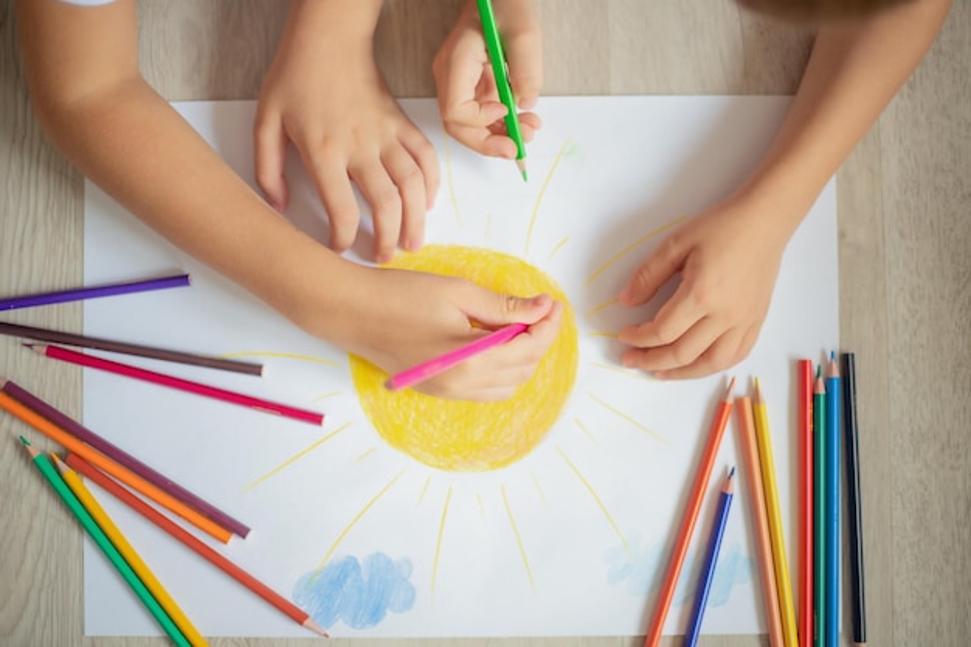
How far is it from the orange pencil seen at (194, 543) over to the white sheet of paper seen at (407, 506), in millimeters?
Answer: 120 mm
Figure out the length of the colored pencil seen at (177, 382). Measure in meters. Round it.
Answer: 0.17 m
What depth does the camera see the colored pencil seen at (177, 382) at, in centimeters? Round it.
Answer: 72 cm
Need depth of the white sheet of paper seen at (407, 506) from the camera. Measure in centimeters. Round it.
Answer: 72 cm
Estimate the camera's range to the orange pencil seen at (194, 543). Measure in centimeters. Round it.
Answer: 72 cm
